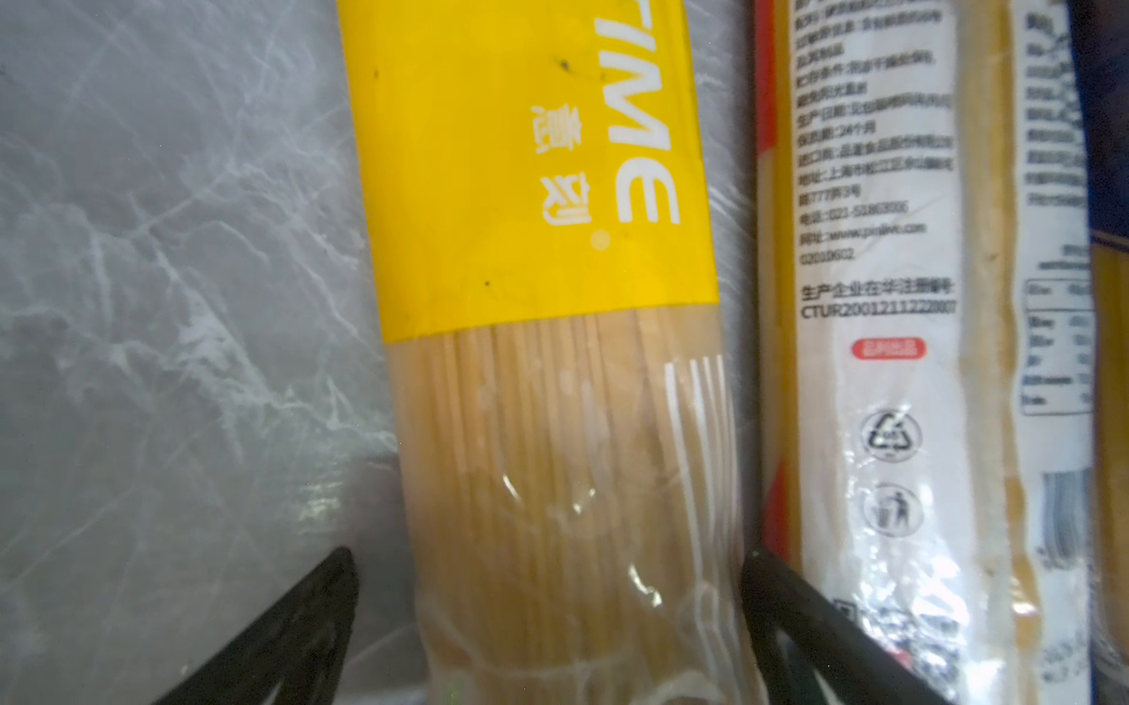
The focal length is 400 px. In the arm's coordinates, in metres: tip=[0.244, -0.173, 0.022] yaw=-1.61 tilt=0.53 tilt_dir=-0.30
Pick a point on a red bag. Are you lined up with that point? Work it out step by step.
Red bag: at (879, 306)
Spot straight below the gripper: (547, 573)
Gap right in the picture ≈ 0.070 m
Gap up in the picture ≈ 0.059 m
Picture right, in the arm's axes = (cos(yaw), sin(yaw)) = (cos(-1.61), sin(-1.61)) = (-0.039, -0.999)
Picture up, in the arm's axes = (-sin(yaw), cos(yaw)) = (0.999, -0.039)
Move = gap right · picture right + gap up · picture up = 0.070 · (-0.039, -0.999) + 0.059 · (0.999, -0.039) = (0.056, -0.072) m
Goal = tip + move = (0.244, -0.173) + (0.056, -0.072) = (0.300, -0.245) m
Length of the move = √(0.056² + (-0.072)²) = 0.091 m
Lined up (within 0.02 m)? 0.091 ≥ 0.02, so no
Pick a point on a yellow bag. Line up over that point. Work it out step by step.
Yellow bag: at (525, 183)
Spot straight below the gripper: (547, 573)
Gap right in the picture ≈ -0.008 m
Gap up in the picture ≈ 0.079 m
Picture right, in the arm's axes = (cos(yaw), sin(yaw)) = (cos(-1.61), sin(-1.61)) = (-0.039, -0.999)
Picture up, in the arm's axes = (-sin(yaw), cos(yaw)) = (0.999, -0.039)
Move = gap right · picture right + gap up · picture up = -0.008 · (-0.039, -0.999) + 0.079 · (0.999, -0.039) = (0.079, 0.005) m
Goal = tip + move = (0.244, -0.173) + (0.079, 0.005) = (0.323, -0.168) m
Length of the move = √(0.079² + 0.005²) = 0.079 m
Already lined up (within 0.02 m)? 0.079 ≥ 0.02, so no
